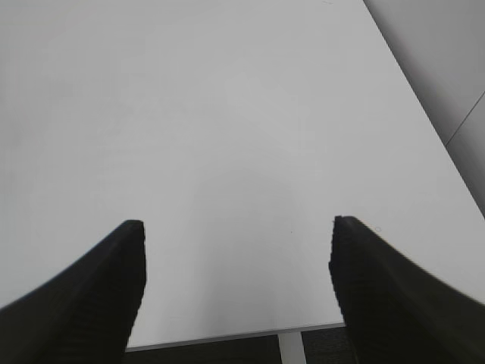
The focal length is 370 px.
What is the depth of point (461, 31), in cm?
44.7
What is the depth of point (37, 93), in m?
0.468
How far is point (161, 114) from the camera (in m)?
0.455
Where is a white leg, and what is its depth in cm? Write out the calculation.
Location: (289, 349)
Edges: (279, 350), (303, 346)
Apparent span = √((303 − 279)² + (350 − 346)²) = 24 px
True span ≈ 2.1 cm
Depth = focal length × true span ÷ apparent span = 370 × 2.1 ÷ 24 = 32.4 cm
